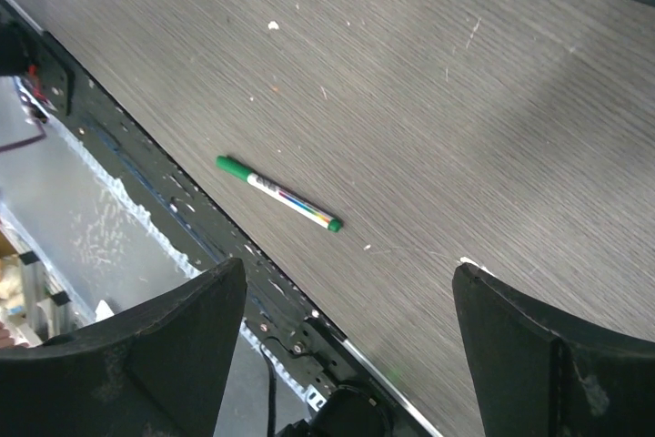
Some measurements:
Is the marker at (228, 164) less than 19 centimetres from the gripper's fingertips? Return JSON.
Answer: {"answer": false}
